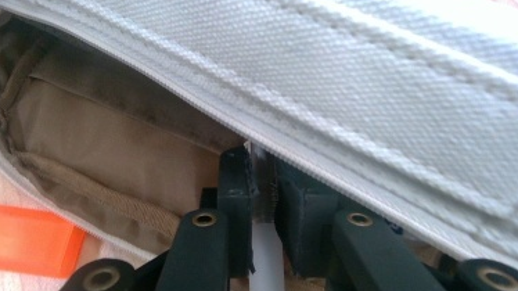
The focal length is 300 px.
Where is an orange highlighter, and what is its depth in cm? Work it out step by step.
Location: (0, 237)
Endpoints: (7, 269), (15, 208)
Size in the image = √((15 - 7)² + (269 - 208)²) = 62 px
Actual size ≈ 2.2 cm
Distance = focal length × actual size / size in the image = 300 × 2.2 / 62 = 10.6 cm
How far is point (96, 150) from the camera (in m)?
0.130
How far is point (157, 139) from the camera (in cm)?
13.1
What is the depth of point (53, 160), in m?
0.127
